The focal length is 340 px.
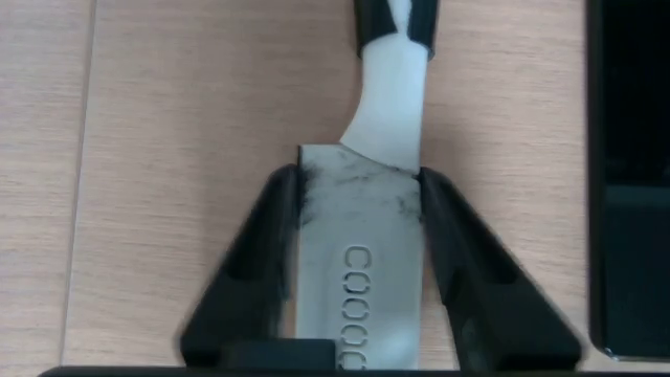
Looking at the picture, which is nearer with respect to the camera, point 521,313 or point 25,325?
point 521,313

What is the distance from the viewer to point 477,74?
5.53 inches

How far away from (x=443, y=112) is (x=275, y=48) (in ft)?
0.239

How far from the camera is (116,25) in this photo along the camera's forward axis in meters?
0.139

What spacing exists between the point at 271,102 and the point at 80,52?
3.25 inches

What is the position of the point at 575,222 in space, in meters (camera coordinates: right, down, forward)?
(0.100, 0.015, 0.140)

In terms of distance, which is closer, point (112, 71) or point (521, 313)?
point (521, 313)

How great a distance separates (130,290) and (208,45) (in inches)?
4.13

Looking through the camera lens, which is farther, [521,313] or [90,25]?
[90,25]

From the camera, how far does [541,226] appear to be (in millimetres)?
139

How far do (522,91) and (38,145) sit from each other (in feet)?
0.660

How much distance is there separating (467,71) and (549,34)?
3.7 cm

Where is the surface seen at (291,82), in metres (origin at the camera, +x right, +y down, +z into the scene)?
(-0.017, -0.042, 0.137)

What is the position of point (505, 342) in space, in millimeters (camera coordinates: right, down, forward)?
(36, 33, 71)

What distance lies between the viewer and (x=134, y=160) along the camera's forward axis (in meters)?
0.139

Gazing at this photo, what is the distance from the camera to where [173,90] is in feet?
0.452

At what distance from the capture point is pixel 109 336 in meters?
0.138

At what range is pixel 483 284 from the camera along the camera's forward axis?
0.273 ft

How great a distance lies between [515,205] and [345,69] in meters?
0.089

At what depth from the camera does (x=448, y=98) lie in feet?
0.463

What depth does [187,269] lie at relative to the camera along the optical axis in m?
0.138
